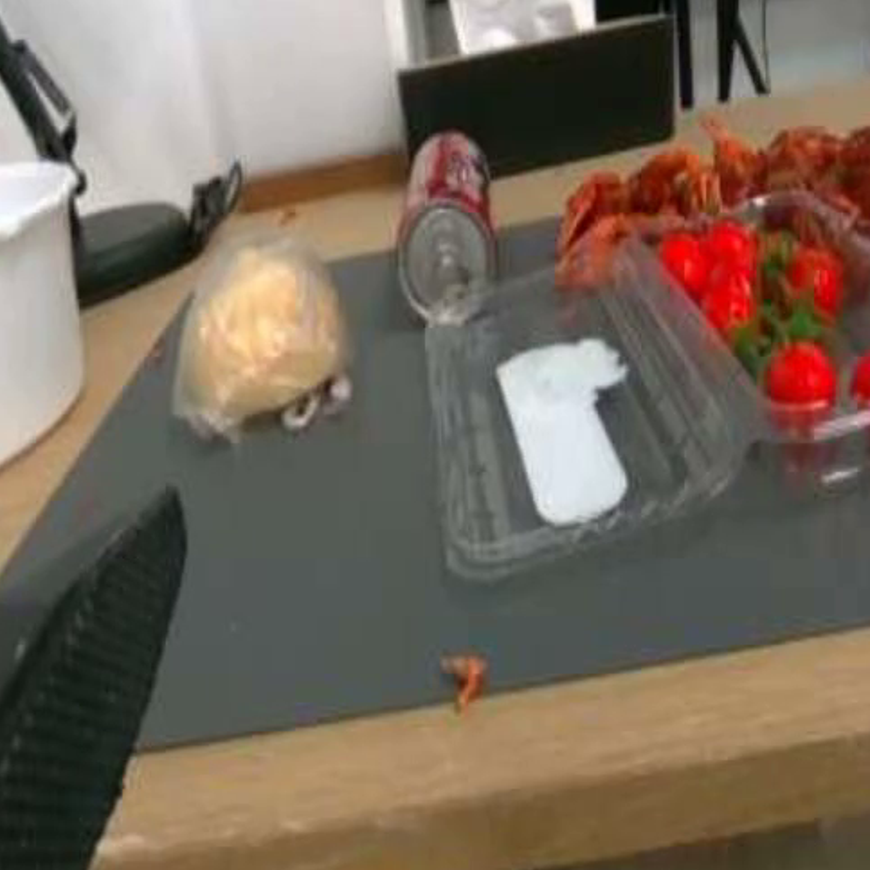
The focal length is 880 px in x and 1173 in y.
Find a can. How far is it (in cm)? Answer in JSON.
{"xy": [447, 249], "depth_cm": 47.7}
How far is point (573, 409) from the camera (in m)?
0.37
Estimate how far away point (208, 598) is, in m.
0.32
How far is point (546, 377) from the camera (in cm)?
40.1
